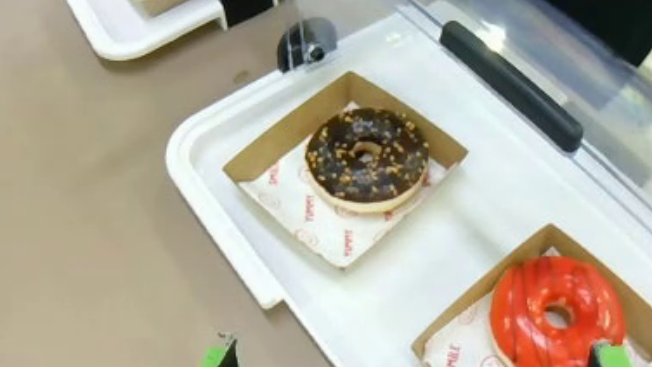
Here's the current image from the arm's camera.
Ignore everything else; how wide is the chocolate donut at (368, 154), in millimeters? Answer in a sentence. Width-wise, the chocolate donut at (368, 154) comes in at 93 millimeters.
